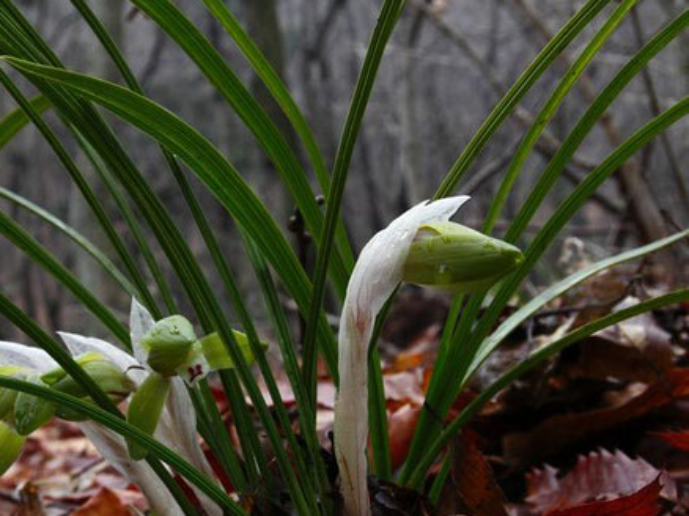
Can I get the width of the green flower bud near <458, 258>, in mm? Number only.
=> 18
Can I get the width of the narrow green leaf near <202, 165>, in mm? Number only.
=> 9
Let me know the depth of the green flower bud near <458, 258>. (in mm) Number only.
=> 333
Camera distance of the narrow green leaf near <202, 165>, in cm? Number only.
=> 35.9
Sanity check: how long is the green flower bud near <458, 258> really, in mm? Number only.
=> 30
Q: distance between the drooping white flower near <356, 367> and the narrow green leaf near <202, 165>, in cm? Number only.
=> 7.3
